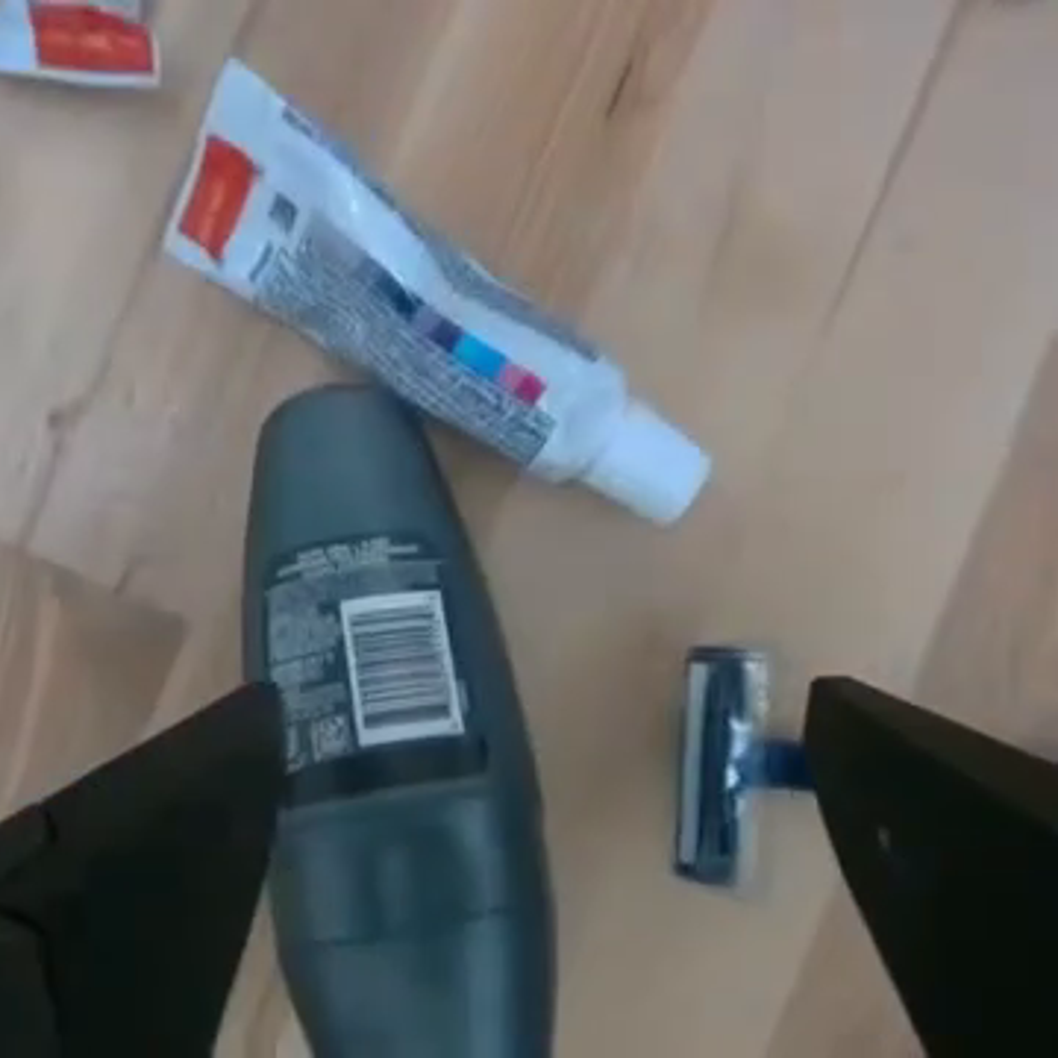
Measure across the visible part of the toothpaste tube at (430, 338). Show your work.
Physical span ≈ 9.8 cm
Edge pixels: (198, 152), (659, 522)
Span in pixels = √((659 − 198)² + (522 − 152)²) = 591 px
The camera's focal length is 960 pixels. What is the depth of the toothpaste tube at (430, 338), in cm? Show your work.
Depth = focal length × physical span ÷ span in pixels = 960 × 9.8 ÷ 591 = 15.9 cm
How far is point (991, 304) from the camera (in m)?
0.18
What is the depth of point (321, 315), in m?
0.15
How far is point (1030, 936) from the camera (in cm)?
7.1
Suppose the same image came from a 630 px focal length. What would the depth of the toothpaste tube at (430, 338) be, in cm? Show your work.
Depth = focal length × physical span ÷ span in pixels = 630 × 9.8 ÷ 591 = 10.4 cm
